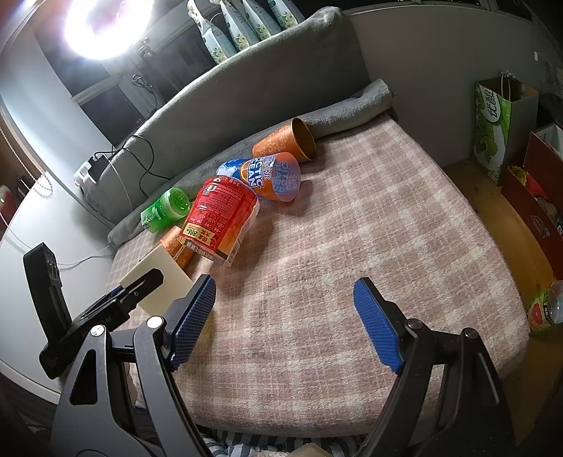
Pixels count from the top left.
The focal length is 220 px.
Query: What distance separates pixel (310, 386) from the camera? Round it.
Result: approximately 14 centimeters
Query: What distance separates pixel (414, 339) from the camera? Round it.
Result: approximately 6 centimeters
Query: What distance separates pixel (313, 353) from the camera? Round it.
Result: approximately 16 centimeters
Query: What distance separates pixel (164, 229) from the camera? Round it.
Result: approximately 44 centimeters
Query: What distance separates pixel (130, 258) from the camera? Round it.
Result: approximately 46 centimeters
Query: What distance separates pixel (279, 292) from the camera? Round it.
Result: approximately 22 centimeters
